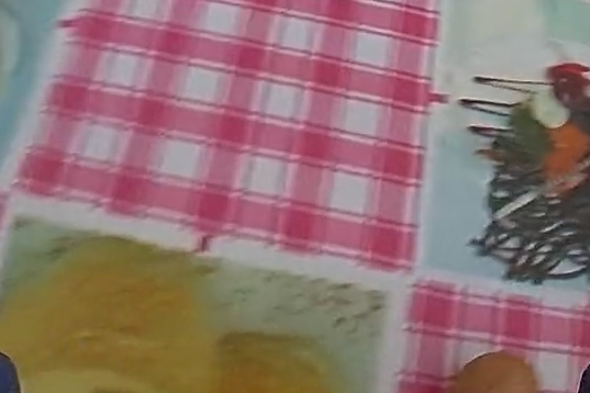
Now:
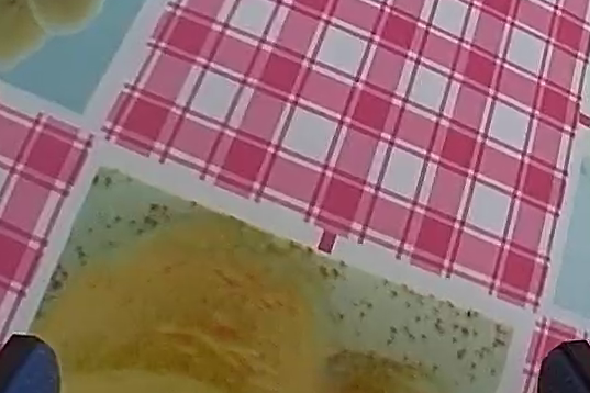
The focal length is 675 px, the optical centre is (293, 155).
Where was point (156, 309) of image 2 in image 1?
[72, 319]
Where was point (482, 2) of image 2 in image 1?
[326, 16]
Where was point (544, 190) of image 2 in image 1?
[403, 167]
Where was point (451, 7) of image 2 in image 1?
[296, 26]
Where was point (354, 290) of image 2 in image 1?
[233, 280]
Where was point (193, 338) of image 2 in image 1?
[105, 338]
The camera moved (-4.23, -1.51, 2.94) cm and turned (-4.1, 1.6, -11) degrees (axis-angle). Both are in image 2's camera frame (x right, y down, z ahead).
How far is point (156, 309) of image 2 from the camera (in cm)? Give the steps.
Same point in image 1: (72, 319)
Lens distortion: too large to triangulate
Depth ≈ 15.1 cm
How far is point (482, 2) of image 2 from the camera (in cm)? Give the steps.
Same point in image 1: (326, 16)
Lens distortion: too large to triangulate
Depth ≈ 19.5 cm
